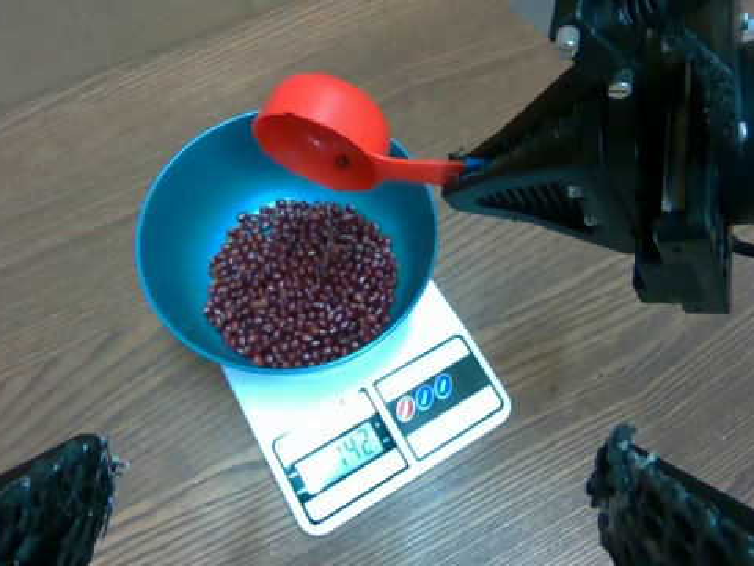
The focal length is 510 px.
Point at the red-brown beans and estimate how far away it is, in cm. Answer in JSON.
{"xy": [303, 283], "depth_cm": 31.6}
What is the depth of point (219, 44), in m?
0.484
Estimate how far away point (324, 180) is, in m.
0.254
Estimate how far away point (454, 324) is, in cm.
34.5
